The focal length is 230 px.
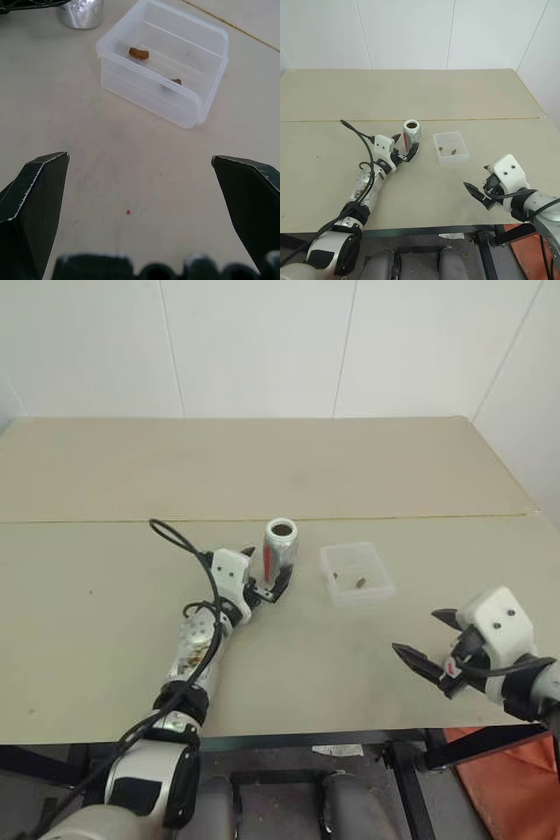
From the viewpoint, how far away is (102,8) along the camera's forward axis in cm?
28.7

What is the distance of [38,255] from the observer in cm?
6.5

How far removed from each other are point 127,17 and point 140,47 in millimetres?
52

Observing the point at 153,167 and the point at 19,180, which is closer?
the point at 19,180

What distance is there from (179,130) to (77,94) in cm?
10.6

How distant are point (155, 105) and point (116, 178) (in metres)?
0.083

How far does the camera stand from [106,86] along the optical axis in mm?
232

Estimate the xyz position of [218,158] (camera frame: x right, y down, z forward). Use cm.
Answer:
(3.3, 0.8, 10.2)

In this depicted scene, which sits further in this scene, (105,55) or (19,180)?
(105,55)

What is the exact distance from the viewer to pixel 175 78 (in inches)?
10.34

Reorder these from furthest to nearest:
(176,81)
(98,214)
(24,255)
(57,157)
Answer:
(176,81)
(98,214)
(57,157)
(24,255)

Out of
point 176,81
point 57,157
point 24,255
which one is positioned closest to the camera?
point 24,255

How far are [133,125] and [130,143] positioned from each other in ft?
0.068

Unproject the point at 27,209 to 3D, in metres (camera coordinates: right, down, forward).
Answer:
(-0.030, 0.018, 0.059)

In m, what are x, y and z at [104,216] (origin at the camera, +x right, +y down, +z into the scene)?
(-0.027, 0.058, 0.173)

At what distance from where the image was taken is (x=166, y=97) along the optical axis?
218 mm

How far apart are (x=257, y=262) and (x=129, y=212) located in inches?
4.41

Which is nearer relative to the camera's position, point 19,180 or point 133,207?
point 19,180

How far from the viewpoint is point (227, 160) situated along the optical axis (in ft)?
0.309

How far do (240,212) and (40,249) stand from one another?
2.68 inches

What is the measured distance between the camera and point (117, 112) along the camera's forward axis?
227 millimetres

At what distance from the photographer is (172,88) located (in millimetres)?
206

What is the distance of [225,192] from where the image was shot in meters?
0.096
